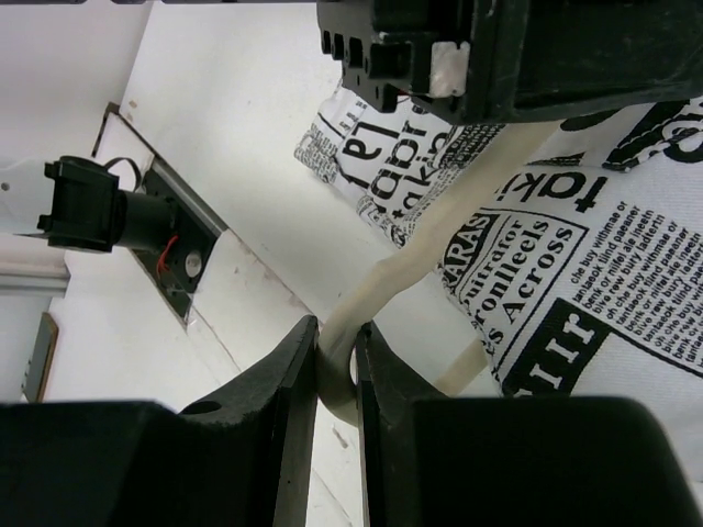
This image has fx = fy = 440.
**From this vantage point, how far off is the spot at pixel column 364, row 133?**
28.3 cm

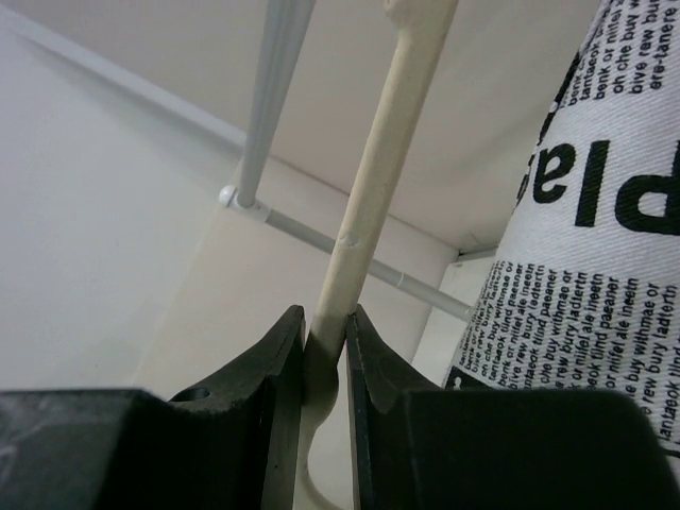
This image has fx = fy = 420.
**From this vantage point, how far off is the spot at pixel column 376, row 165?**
11.4 cm

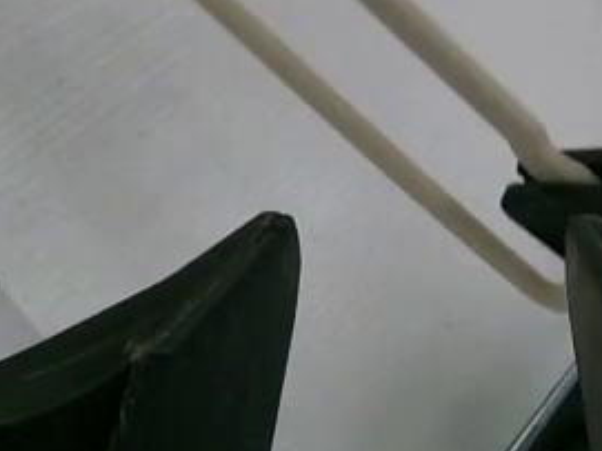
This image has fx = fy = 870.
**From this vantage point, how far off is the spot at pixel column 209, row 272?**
11.7 cm

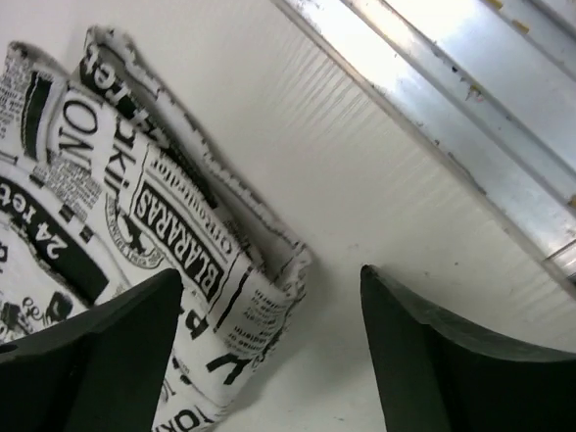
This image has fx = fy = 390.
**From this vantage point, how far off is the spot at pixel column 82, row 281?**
21.7 cm

